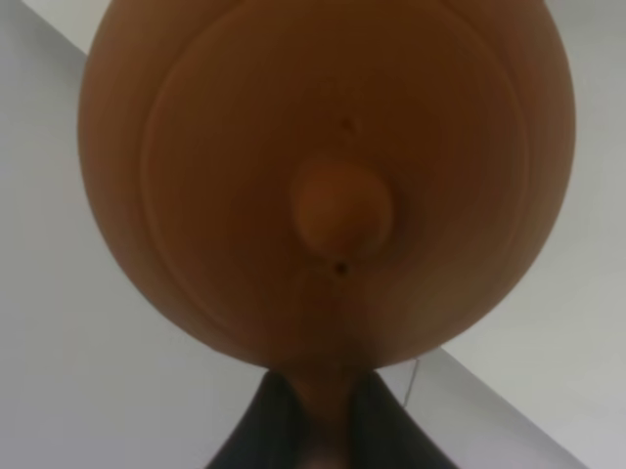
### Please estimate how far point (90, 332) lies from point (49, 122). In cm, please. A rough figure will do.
11 cm

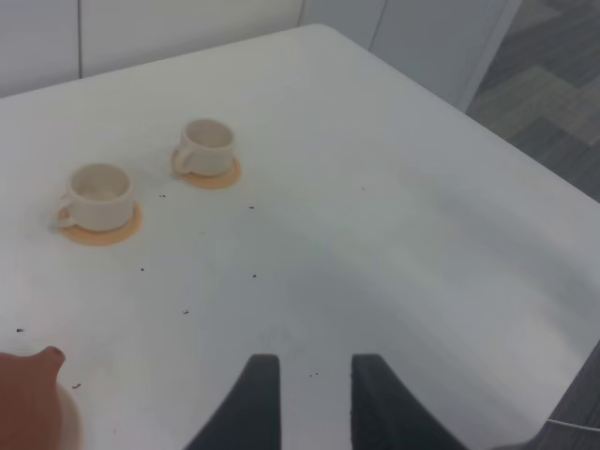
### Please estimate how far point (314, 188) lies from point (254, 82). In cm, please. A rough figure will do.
19 cm

